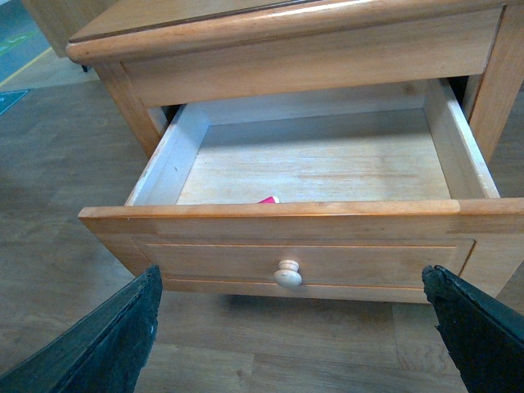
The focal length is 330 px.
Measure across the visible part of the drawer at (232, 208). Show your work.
True size ≈ 36.2 cm
Endpoints: (84, 223), (494, 184)
Apparent size = √((494 − 84)² + (223 − 184)²) = 412 px
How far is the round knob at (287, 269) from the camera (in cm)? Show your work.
True size ≈ 2.4 cm
Endpoints: (287, 259), (287, 286)
Apparent size = 286 − 259 = 27 px
Depth = focal length × true size / apparent size = 330 × 2.4 / 27 = 29.3 cm
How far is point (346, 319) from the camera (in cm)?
58.4
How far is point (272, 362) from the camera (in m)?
0.562
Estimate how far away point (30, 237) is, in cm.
92.1
